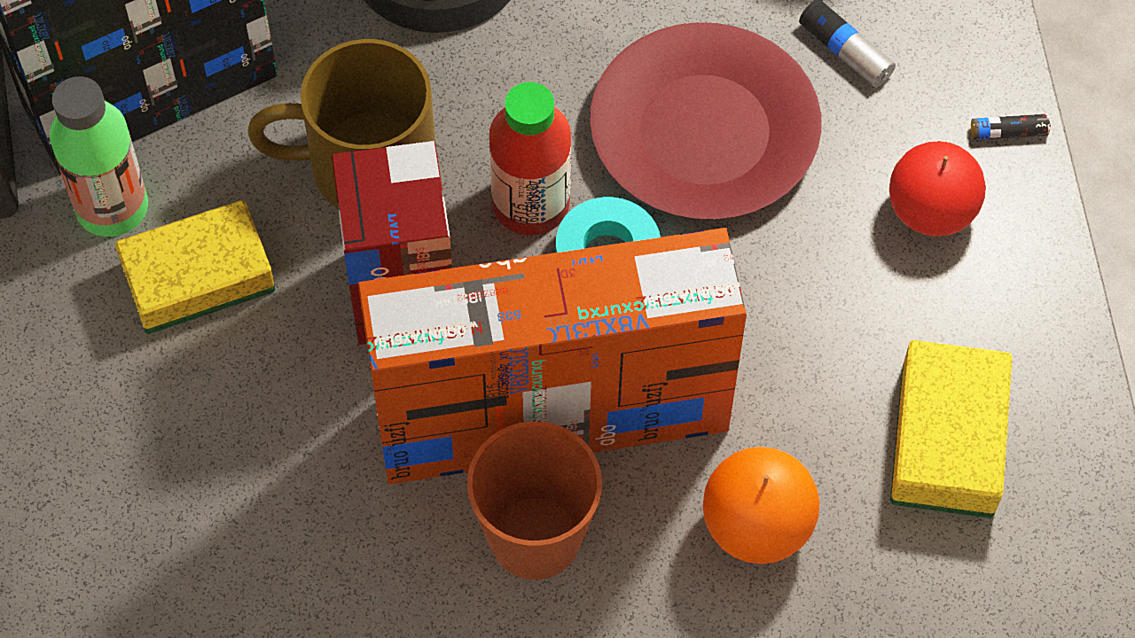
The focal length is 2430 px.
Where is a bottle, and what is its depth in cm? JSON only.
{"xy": [530, 161], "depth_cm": 148.8}
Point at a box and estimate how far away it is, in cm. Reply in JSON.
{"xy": [555, 349], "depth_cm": 135.9}
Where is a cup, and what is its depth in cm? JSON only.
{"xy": [535, 496], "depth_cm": 147.4}
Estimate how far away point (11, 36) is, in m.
1.44
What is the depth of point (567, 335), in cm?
135.4
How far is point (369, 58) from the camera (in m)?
1.55
